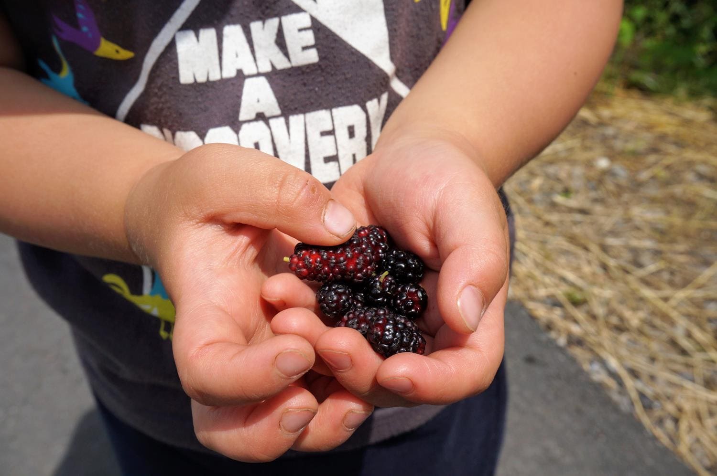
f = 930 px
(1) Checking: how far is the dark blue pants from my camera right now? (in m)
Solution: 0.481 metres
